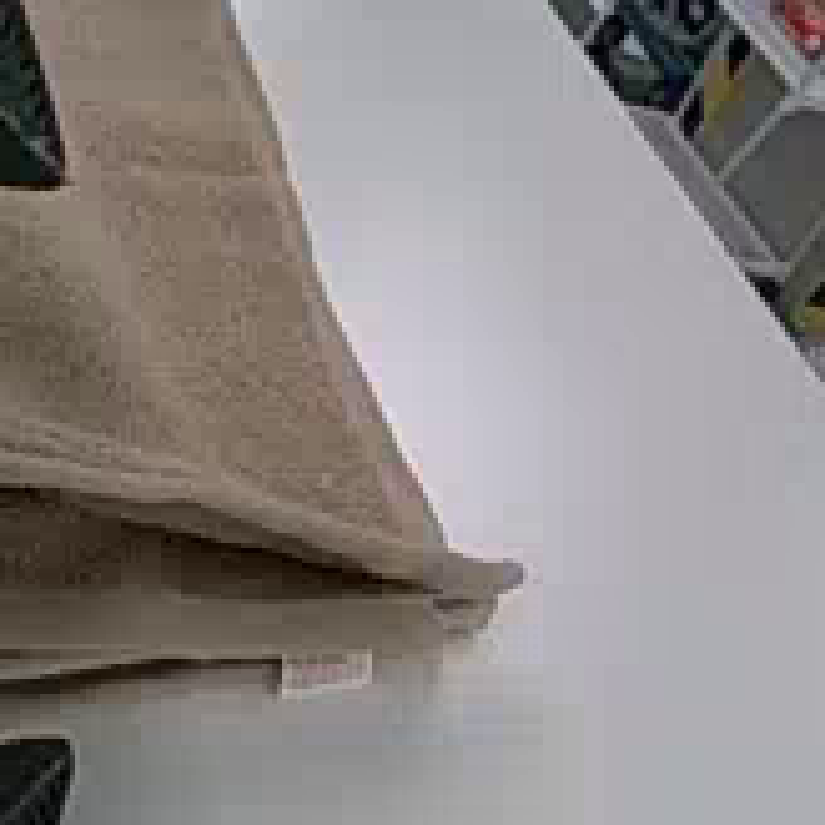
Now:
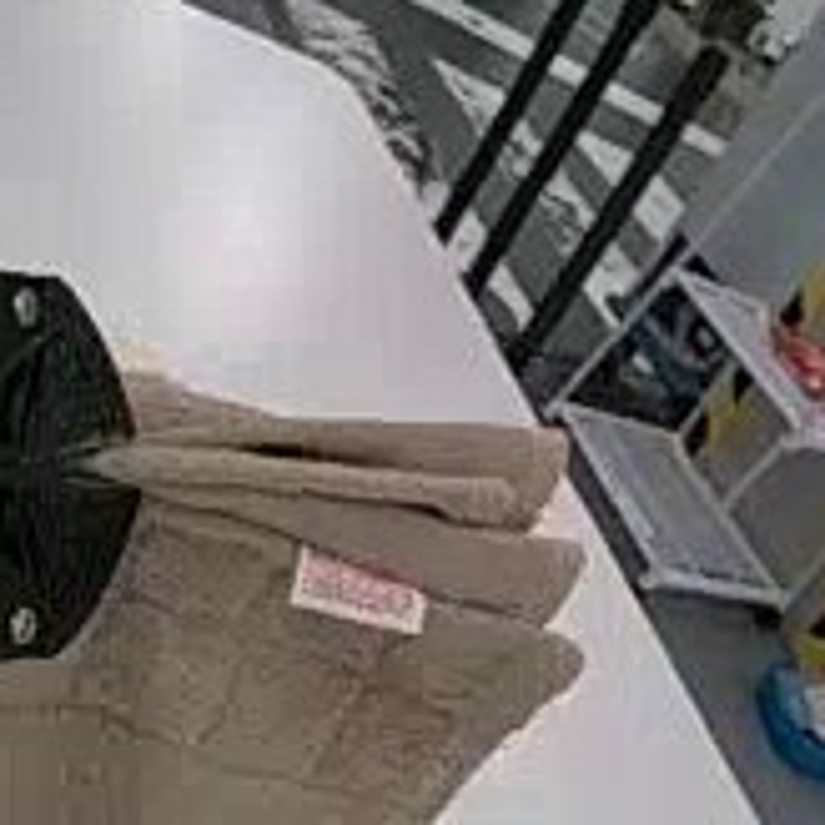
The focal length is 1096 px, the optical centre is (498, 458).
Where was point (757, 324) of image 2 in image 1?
out of view
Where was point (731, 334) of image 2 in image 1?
out of view
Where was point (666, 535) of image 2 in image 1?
hidden
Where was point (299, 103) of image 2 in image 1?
out of view
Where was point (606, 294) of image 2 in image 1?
out of view
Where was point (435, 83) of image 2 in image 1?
out of view
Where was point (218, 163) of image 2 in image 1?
out of view
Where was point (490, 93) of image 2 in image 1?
out of view
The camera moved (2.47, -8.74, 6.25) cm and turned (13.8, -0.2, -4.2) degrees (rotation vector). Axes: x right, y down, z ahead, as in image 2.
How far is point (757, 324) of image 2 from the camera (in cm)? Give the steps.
Match in image 1: out of view, so can't triangulate
Depth: about 232.7 cm
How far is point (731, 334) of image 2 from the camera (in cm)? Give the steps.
Match in image 1: out of view, so can't triangulate
Depth: about 218.0 cm
